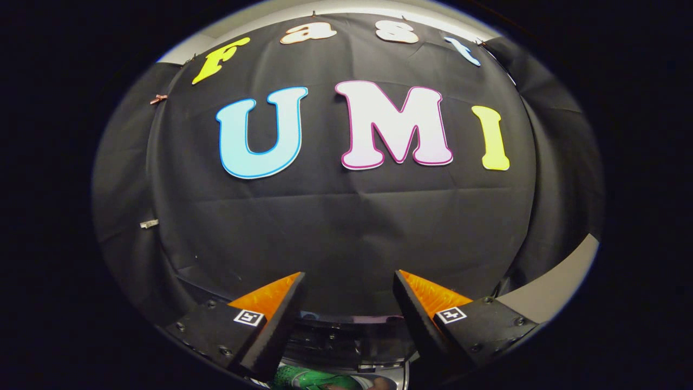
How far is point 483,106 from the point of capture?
435 millimetres

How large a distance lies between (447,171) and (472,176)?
0.11 metres

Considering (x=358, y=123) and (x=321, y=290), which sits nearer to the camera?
(x=358, y=123)

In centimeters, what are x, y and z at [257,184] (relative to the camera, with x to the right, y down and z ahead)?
(-27.3, -6.1, 47.0)

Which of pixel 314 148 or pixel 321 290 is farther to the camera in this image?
pixel 321 290

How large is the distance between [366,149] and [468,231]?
467 millimetres

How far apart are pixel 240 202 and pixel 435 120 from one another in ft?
2.21

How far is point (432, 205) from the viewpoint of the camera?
503mm

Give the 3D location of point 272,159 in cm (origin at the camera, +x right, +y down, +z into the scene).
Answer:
(-22.3, -14.1, 45.8)

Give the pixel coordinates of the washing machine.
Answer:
(346, 341)

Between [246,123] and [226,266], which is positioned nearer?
[246,123]

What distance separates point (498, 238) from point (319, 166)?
740 millimetres

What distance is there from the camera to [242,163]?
45.2 centimetres

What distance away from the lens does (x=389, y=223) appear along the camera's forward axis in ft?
1.67

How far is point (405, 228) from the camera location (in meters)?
0.51

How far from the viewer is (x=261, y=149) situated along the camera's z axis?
44.9 centimetres

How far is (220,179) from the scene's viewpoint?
0.46m

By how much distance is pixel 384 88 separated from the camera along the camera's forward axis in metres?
0.43

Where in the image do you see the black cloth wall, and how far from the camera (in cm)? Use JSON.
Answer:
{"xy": [346, 227], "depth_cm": 50.7}
